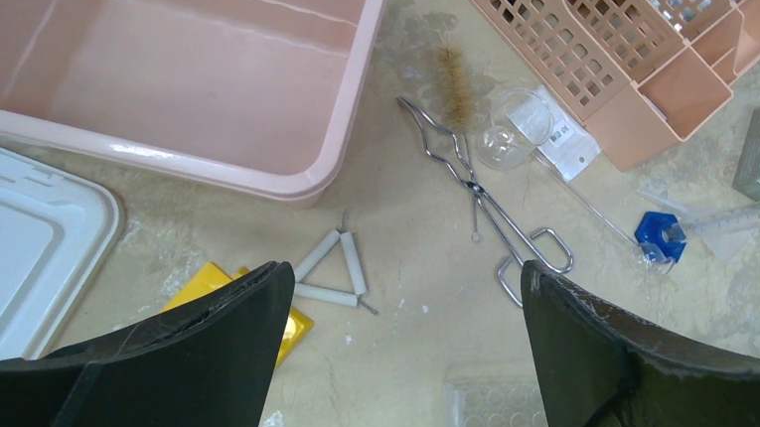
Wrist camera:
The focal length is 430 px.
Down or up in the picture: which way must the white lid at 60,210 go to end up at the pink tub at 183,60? up
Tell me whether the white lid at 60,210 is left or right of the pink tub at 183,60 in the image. left
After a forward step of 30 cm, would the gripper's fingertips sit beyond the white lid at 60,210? yes
